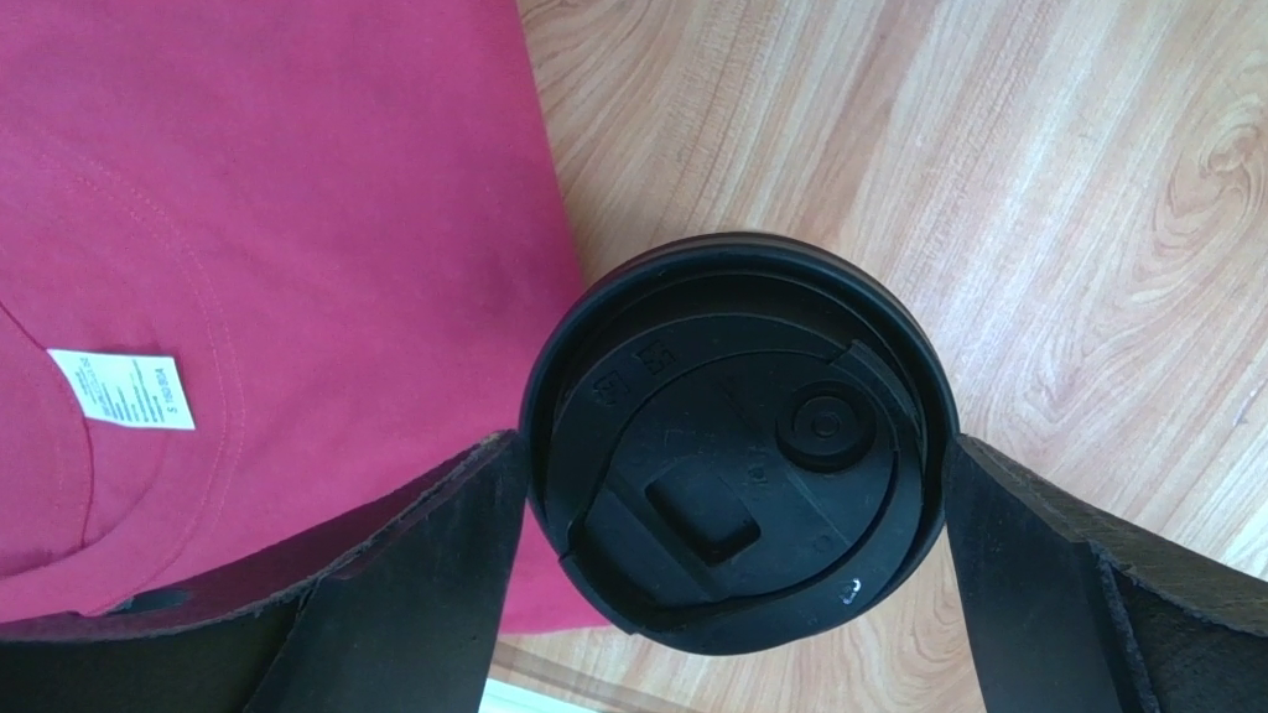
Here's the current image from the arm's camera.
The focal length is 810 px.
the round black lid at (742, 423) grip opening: 8 cm
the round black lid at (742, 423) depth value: 15 cm
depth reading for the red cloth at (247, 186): 22 cm
